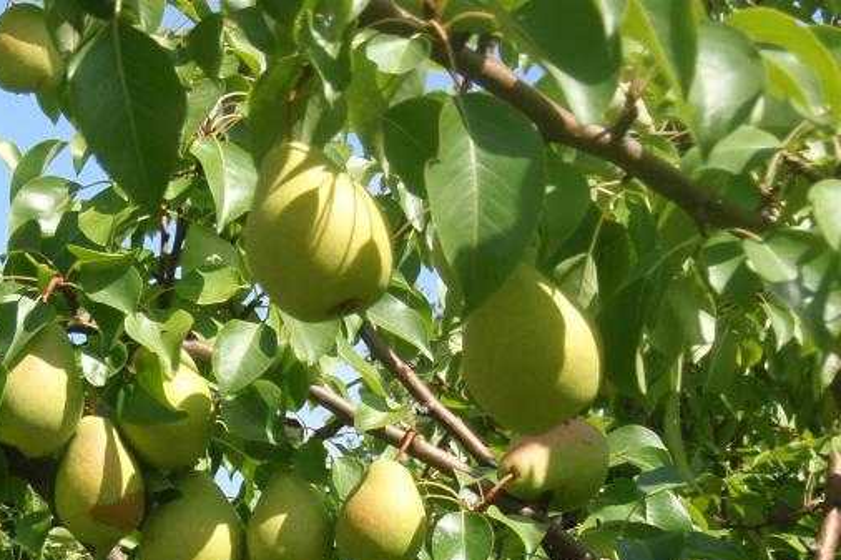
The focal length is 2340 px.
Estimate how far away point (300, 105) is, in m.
1.106
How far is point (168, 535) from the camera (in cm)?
143.6
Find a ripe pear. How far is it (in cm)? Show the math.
Location: (316, 236)
Edge pixels: (278, 147), (346, 313)
Apparent size = √((346 - 278)² + (313 - 147)²) = 179 px
Actual size ≈ 8.6 cm
Distance = focal length × actual size / apparent size = 2340 × 8.6 / 179 = 112.4 cm
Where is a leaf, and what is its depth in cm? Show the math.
Location: (486, 191)
Edge pixels: (479, 303), (486, 93)
Apparent size = √((486 - 479)² + (303 - 93)²) = 210 px
Actual size ≈ 8.7 cm
Distance = focal length × actual size / apparent size = 2340 × 8.7 / 210 = 96.9 cm
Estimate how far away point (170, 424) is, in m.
1.429
